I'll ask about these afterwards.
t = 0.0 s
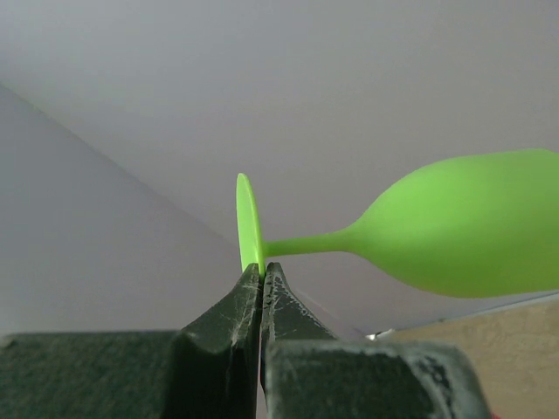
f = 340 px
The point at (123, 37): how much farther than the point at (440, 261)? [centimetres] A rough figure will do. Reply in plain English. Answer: How much farther the point at (123, 37) is than the point at (440, 261) from the camera: 21 centimeters.
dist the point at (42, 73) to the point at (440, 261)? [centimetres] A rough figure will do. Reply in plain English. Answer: The point at (42, 73) and the point at (440, 261) are 48 centimeters apart.
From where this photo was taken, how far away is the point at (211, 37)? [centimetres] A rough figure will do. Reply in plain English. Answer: From where the picture was taken, the point at (211, 37) is about 34 centimeters away.
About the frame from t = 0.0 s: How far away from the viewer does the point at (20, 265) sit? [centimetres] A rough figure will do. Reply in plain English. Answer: Looking through the camera, the point at (20, 265) is about 36 centimeters away.
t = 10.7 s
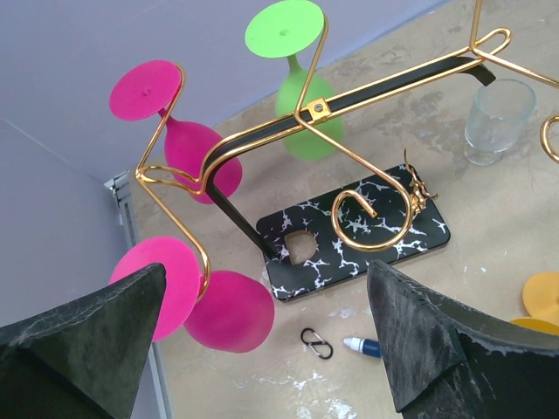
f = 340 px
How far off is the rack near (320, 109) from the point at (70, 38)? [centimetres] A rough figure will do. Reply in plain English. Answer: As the crow flies, the point at (70, 38) to the rack near (320, 109) is 44 centimeters.
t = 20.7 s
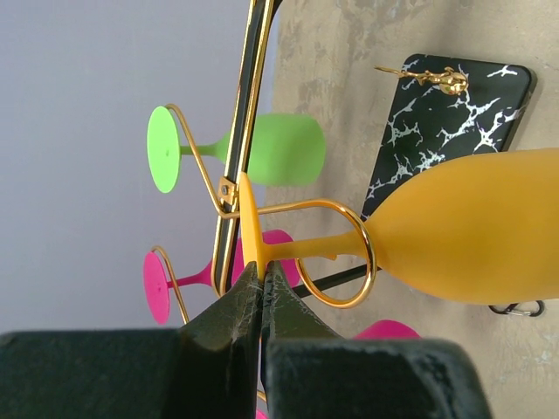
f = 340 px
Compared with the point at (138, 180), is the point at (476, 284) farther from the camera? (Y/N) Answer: N
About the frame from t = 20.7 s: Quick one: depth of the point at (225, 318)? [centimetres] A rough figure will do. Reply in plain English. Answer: The camera is separated from the point at (225, 318) by 9 centimeters.
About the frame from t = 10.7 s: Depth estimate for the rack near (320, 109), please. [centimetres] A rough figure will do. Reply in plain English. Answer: Relative to the camera, the rack near (320, 109) sits at a depth of 28 centimeters.
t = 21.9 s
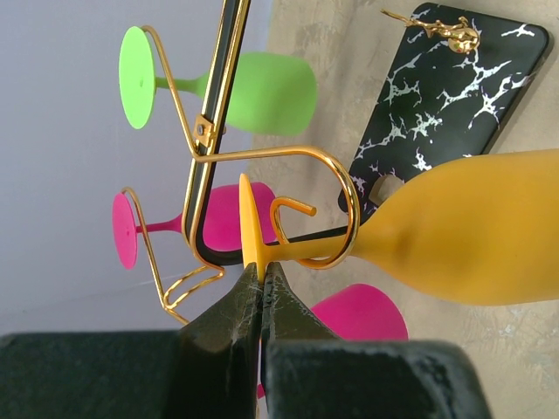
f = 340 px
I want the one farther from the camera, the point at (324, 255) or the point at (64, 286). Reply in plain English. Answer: Of the point at (324, 255) and the point at (64, 286), the one farther from the camera is the point at (64, 286).
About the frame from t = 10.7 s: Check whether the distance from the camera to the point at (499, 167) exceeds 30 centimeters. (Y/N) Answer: Y
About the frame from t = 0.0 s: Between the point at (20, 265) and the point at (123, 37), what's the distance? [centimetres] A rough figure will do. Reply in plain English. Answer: The vector from the point at (20, 265) to the point at (123, 37) has a length of 27 centimeters.
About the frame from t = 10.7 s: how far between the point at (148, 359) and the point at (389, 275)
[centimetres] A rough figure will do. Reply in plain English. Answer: The direct distance between the point at (148, 359) and the point at (389, 275) works out to 53 centimeters.
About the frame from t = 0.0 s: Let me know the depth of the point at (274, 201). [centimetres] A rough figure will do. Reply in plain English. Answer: The distance between the lens and the point at (274, 201) is 49 centimeters.
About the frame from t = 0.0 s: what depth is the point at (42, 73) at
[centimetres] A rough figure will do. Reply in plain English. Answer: From where the picture was taken, the point at (42, 73) is about 40 centimeters away.
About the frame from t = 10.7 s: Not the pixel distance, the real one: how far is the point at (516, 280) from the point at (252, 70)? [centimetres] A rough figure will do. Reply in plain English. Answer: Taking depth into account, the point at (516, 280) and the point at (252, 70) are 55 centimeters apart.
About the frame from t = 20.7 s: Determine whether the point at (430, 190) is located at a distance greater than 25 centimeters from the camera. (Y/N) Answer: N
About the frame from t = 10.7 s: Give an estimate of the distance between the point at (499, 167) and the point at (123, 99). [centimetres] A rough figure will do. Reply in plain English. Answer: The straight-line distance between the point at (499, 167) and the point at (123, 99) is 51 centimeters.
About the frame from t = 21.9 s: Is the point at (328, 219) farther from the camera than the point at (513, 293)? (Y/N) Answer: Y
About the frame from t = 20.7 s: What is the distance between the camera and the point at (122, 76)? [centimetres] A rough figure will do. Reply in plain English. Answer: In camera coordinates, the point at (122, 76) has a depth of 50 centimeters.
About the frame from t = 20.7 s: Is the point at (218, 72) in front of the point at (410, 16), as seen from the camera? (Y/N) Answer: N
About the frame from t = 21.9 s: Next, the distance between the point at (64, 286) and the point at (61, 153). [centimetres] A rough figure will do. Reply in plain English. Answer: The vector from the point at (64, 286) to the point at (61, 153) has a length of 24 centimeters.
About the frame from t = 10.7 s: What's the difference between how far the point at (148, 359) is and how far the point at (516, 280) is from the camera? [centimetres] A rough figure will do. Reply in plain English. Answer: The depth of the point at (148, 359) minus the depth of the point at (516, 280) comes out to 10 centimeters.
